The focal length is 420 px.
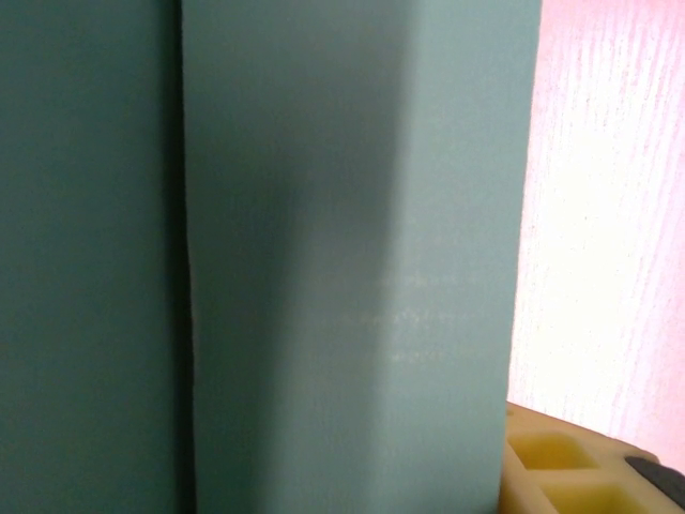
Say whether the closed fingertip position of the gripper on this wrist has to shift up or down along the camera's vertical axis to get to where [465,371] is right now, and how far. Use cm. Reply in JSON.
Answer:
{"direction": "up", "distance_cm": 2.0}

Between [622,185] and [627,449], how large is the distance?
10.8 cm

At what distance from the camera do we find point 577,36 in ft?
0.450

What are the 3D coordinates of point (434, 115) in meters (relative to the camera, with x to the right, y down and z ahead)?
(0.011, -0.016, 0.047)

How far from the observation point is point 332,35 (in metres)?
0.045

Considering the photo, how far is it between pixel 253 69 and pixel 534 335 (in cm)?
14.1

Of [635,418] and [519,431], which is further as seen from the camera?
[635,418]

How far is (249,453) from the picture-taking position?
0.169 ft

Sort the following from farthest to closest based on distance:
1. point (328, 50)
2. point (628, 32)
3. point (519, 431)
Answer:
1. point (628, 32)
2. point (519, 431)
3. point (328, 50)

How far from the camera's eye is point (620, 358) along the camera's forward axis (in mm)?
150

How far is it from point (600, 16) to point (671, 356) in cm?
11.9

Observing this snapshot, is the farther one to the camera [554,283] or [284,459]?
[554,283]

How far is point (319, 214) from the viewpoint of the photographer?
0.047m

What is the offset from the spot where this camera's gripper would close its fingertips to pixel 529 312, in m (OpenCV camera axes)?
(0.067, -0.015, 0.057)

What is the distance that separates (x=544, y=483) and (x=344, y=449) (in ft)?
0.097

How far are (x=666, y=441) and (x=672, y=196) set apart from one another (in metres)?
0.089

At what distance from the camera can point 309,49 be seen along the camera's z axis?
45 millimetres

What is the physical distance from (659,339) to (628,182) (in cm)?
5.7

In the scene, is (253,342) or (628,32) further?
(628,32)

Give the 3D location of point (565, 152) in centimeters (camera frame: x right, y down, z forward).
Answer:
(7.8, -3.6, 14.2)

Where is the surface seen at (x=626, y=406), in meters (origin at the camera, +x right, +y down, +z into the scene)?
(0.105, 0.055, 0.152)

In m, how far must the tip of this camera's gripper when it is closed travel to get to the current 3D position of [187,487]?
0.041

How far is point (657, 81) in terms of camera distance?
0.137 meters

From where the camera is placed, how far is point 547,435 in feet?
0.231

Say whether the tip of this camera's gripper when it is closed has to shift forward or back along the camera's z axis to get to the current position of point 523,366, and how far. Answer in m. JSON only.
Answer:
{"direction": "forward", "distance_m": 0.060}

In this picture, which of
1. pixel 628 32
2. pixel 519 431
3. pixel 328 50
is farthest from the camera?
pixel 628 32

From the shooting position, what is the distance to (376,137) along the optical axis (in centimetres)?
4.6
